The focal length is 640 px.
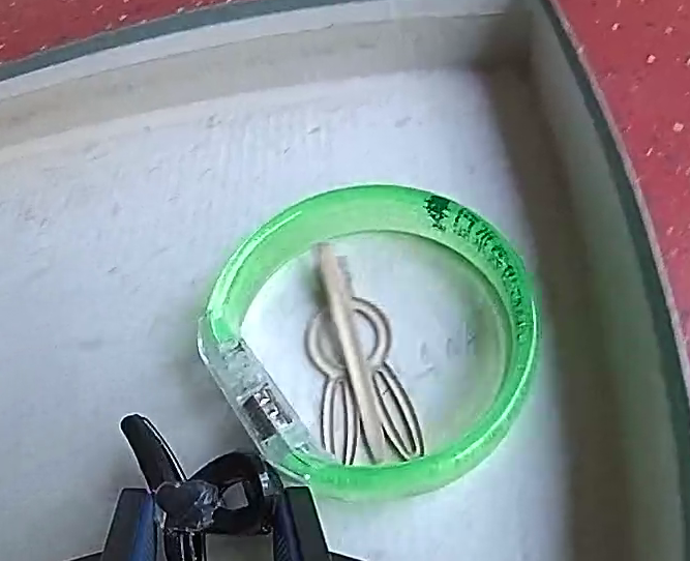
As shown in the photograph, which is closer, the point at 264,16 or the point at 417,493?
the point at 417,493

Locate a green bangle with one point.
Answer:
(523, 327)

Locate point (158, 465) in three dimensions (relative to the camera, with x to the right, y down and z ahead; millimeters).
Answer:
(-38, 38, 123)

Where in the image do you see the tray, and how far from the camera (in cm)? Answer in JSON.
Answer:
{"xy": [63, 224], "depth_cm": 18.6}

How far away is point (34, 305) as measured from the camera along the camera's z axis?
0.17m

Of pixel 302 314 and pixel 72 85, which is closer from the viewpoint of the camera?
pixel 302 314

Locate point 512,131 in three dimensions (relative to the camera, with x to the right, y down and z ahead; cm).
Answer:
(5.0, -4.3, 17.7)

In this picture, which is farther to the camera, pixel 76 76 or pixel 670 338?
pixel 76 76

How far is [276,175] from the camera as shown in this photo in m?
0.18

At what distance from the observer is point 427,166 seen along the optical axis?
0.572 ft

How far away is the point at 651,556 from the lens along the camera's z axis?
10.1 cm

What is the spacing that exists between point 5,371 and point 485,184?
0.14 m

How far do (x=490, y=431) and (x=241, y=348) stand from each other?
0.188 feet

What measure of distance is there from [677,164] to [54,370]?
18.8 centimetres

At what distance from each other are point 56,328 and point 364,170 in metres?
0.10

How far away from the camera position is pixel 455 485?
0.13 m

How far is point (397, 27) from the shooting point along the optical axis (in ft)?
0.60

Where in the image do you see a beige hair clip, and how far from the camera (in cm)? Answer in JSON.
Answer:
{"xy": [358, 358], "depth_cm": 14.6}

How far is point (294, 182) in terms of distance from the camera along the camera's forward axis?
0.585 ft

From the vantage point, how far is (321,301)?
0.15 m
